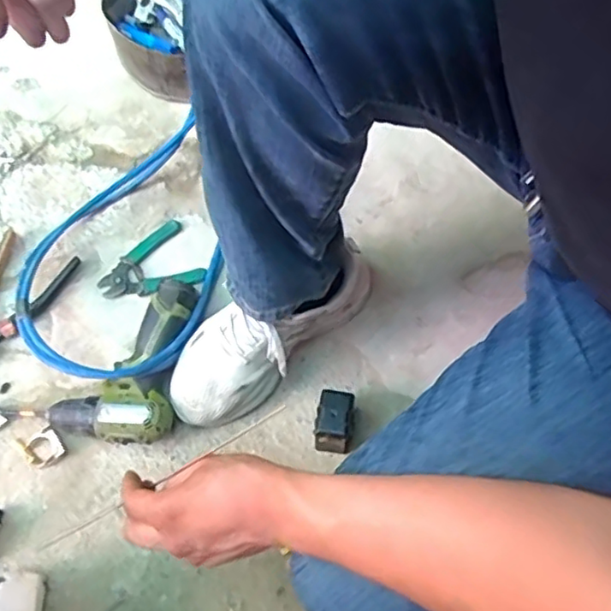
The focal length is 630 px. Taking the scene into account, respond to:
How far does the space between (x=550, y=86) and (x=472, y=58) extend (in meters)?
0.111

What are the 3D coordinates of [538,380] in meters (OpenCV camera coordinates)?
(0.165, 0.053, 0.446)

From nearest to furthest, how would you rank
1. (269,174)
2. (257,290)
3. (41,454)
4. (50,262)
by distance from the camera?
1. (269,174)
2. (257,290)
3. (41,454)
4. (50,262)

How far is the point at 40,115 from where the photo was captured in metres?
0.876

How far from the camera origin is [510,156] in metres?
0.464

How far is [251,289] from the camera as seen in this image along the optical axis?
1.983 feet

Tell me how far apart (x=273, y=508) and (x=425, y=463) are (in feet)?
0.368

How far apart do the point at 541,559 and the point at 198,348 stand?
0.466 m

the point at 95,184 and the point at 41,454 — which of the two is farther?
the point at 95,184

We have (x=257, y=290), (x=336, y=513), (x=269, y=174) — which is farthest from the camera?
(x=257, y=290)

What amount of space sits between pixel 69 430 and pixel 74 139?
407 mm

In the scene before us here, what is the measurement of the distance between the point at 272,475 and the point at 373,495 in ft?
0.271

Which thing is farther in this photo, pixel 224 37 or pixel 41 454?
pixel 41 454

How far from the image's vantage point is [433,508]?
1.230 feet

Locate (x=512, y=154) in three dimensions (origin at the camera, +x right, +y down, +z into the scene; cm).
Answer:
(15.1, -11.0, 46.1)

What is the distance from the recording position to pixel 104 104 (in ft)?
2.900

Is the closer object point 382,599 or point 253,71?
point 253,71

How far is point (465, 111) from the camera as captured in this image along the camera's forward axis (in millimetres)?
425

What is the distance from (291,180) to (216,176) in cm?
5.9

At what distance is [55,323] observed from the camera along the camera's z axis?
77.1cm

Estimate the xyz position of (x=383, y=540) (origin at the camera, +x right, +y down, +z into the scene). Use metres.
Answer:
(0.048, 0.145, 0.391)

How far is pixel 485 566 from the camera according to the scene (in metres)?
0.347

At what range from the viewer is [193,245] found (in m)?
0.813
